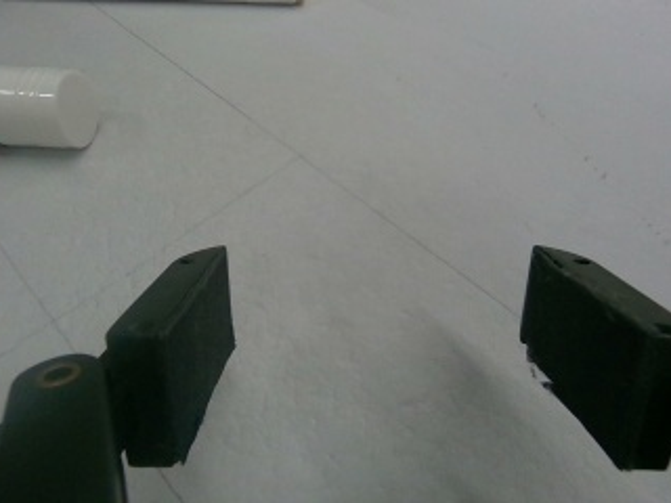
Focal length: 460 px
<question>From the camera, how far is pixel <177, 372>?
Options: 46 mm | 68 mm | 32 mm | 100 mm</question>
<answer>68 mm</answer>
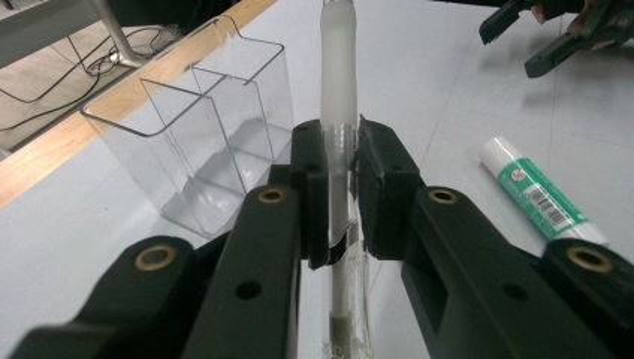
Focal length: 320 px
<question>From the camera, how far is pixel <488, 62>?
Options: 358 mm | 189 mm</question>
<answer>358 mm</answer>
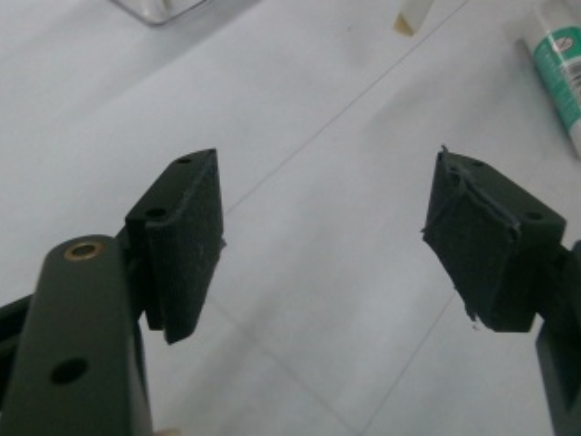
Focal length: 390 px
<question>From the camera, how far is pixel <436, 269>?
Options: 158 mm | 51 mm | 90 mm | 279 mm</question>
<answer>158 mm</answer>
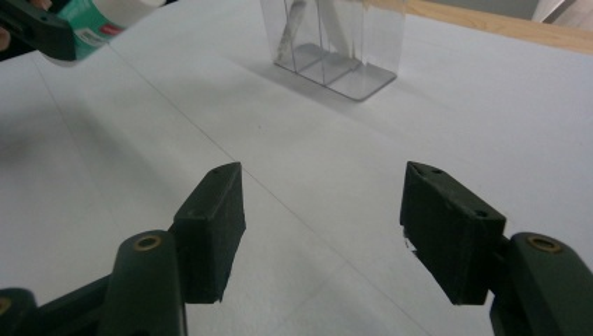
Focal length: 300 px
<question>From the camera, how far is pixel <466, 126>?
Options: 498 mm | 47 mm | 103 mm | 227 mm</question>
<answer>227 mm</answer>
